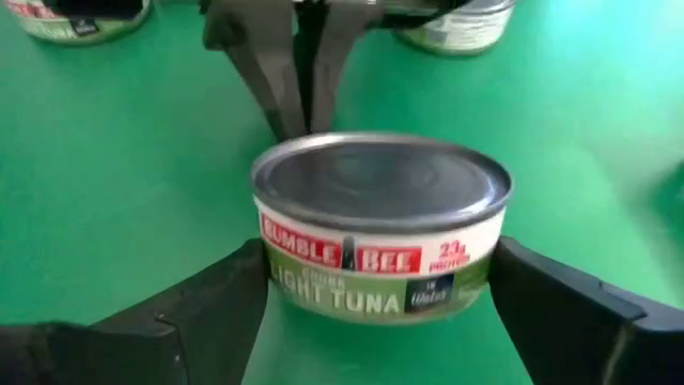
What is the current distance between the fingertips and the silver-lidded tuna can? I need it in centimeters.
Answer: About 2.9cm.
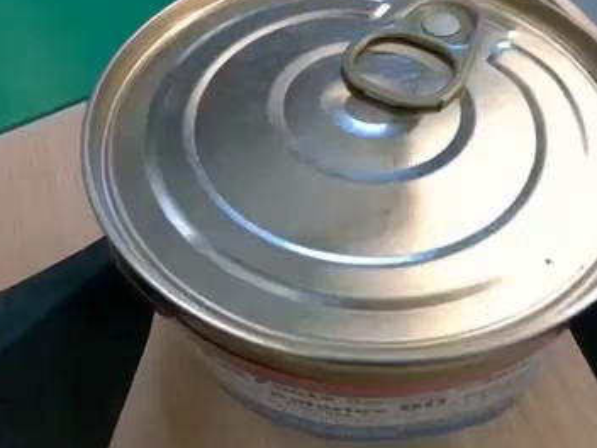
What is the current distance between the fingertips and the gold-lidded pull-tab can located at (375, 163)? I need it in centimeters.
Answer: About 3.1cm.
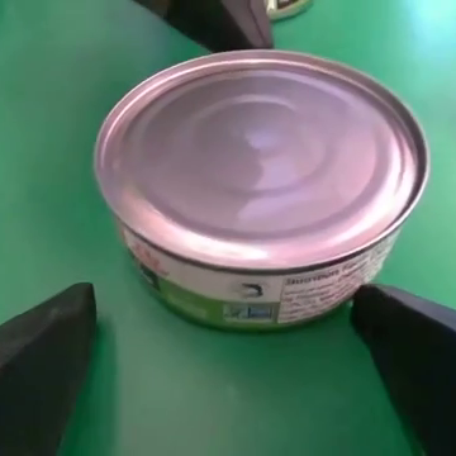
What is the current distance between the fingertips and the flat round silver-lidded tin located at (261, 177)? I need it in centimeters.
Answer: About 3.4cm.
